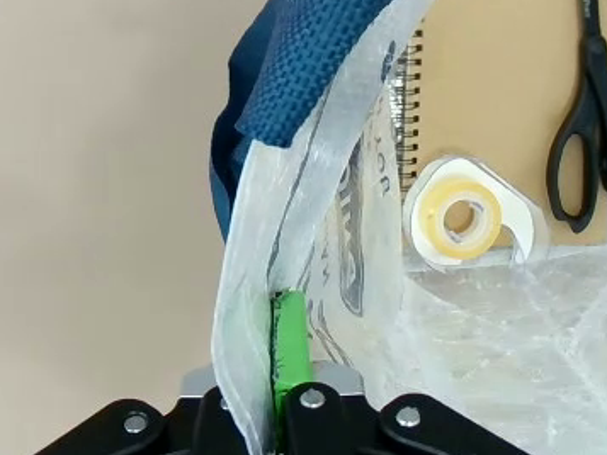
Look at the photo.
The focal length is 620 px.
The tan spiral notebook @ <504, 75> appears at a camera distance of 0.337 metres.
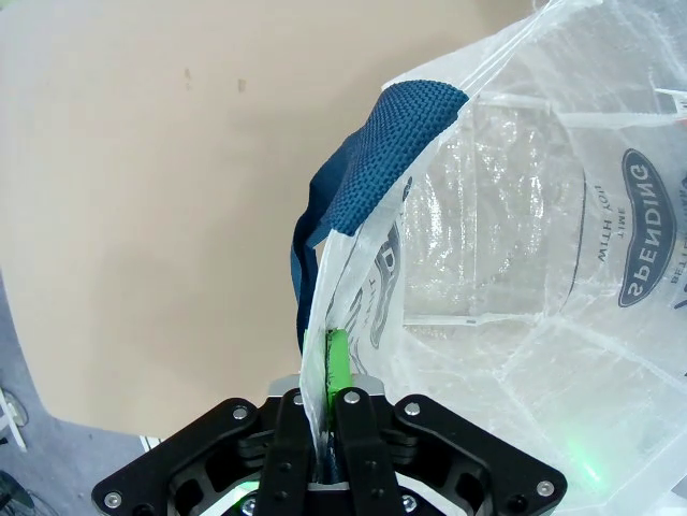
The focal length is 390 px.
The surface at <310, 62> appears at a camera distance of 0.330 metres.
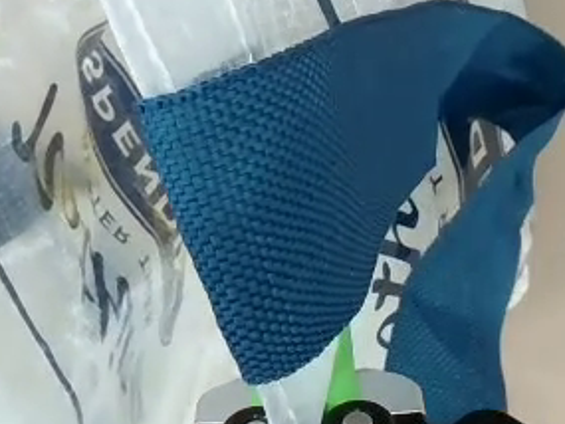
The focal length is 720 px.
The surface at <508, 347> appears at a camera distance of 0.422 metres.
